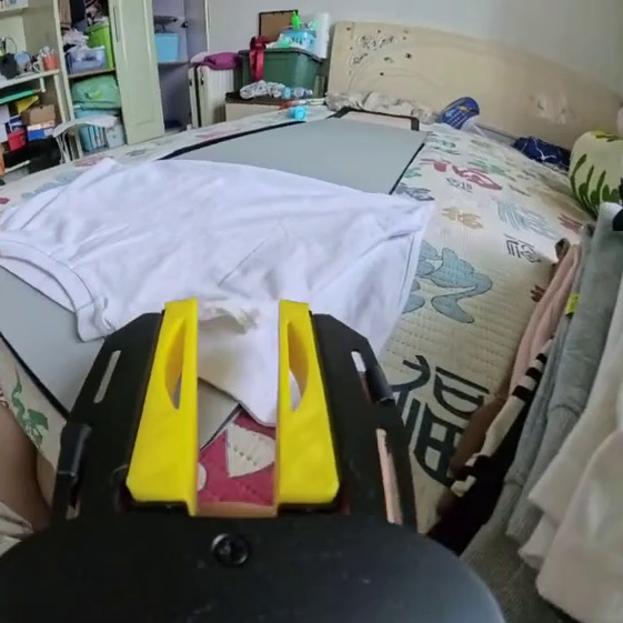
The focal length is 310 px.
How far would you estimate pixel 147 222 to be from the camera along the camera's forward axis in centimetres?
40.8

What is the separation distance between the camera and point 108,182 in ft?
1.76

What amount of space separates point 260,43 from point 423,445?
3.09 meters

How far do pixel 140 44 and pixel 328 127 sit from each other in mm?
2719

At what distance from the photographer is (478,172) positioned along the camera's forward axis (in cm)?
89.1

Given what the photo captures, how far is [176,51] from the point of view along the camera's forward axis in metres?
2.65

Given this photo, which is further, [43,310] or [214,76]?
[214,76]

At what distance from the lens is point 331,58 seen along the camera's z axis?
2303 mm

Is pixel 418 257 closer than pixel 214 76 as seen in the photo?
Yes

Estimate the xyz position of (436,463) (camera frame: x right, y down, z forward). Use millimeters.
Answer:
(100, 112, 217)

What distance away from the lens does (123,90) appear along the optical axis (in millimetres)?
2315

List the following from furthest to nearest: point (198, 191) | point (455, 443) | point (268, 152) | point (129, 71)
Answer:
point (129, 71) → point (268, 152) → point (198, 191) → point (455, 443)

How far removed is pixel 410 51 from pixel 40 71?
3221mm

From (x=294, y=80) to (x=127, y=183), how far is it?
7.926ft

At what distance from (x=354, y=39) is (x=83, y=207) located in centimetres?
287.6

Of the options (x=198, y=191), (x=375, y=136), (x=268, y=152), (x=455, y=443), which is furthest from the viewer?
(x=375, y=136)

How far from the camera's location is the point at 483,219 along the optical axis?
0.59m

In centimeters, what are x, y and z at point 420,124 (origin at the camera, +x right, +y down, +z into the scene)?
(76.0, -118.1, 181.5)

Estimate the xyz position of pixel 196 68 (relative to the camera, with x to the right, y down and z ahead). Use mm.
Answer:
(-983, -2379, 2365)

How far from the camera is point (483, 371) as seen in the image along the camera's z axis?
11.47 inches

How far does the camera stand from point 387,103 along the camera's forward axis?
206.5 centimetres

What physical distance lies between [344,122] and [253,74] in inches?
57.94

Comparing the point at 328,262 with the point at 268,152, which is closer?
the point at 328,262
